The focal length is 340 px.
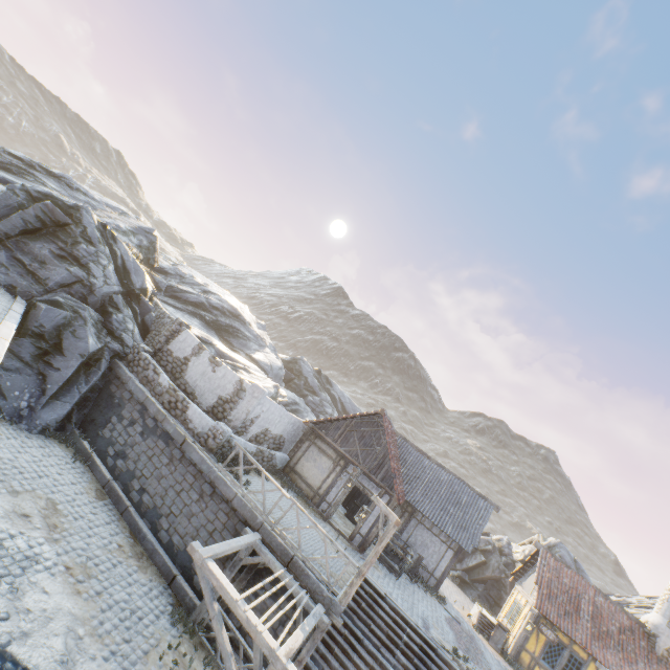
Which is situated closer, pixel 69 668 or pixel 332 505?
pixel 69 668

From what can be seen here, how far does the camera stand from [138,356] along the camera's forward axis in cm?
1592

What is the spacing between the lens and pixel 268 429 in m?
16.4

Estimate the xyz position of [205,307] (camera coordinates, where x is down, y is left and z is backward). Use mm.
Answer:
(-2254, 10505, -27219)

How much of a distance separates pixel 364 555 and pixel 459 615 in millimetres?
7887

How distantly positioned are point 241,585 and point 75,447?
8836 mm

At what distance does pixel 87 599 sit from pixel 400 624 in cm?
1040

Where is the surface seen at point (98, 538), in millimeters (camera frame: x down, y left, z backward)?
(6453, 7482, -10617)

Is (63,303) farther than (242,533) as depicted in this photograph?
Yes

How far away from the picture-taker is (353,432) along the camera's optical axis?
1764 centimetres

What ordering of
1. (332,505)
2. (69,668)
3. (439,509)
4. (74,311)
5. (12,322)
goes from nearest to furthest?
(69,668) → (12,322) → (74,311) → (332,505) → (439,509)

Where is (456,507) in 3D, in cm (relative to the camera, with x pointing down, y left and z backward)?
(1044, -740, -2031)

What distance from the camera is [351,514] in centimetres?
1998

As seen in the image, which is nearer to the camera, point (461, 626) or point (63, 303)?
point (63, 303)

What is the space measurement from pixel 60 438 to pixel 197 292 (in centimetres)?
1602

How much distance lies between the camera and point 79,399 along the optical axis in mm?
14305

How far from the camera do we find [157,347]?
55.4 ft

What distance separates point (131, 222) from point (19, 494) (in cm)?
1928

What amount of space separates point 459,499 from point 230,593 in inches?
671

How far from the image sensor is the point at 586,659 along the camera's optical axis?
16547mm

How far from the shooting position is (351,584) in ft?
33.5

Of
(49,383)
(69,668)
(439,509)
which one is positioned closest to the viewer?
(69,668)

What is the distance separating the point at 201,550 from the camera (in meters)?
8.14
